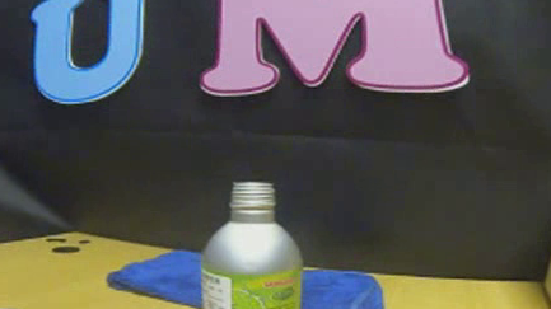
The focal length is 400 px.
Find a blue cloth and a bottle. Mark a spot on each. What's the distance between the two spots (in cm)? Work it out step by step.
Blue cloth: at (340, 293), depth ≈ 48.0 cm
Bottle: at (250, 254), depth ≈ 24.3 cm
Offset in the image plane ≈ 12.8 cm
Depth offset = 48.0 − 24.3 = 23.7 cm
Distance = √(offset in the image plane² + depth offset²) = √(12.8² + 23.7²) = 26.9 cm
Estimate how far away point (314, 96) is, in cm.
53.0
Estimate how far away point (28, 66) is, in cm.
61.6
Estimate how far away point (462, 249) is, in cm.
53.6
